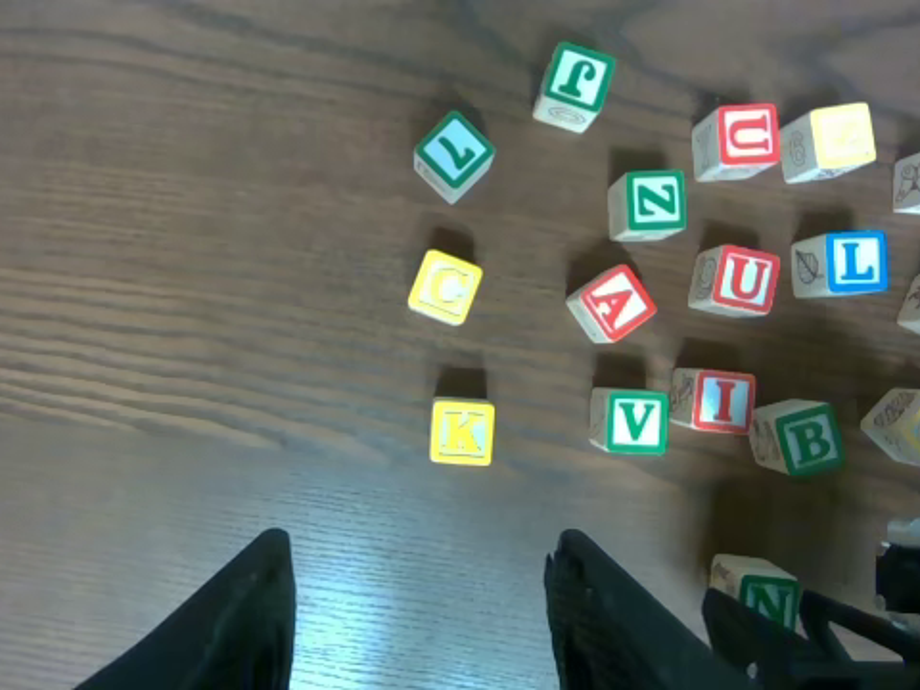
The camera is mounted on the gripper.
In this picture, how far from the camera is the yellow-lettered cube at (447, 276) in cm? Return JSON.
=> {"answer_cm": 30.8}
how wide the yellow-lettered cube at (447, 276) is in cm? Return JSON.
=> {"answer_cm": 2.9}
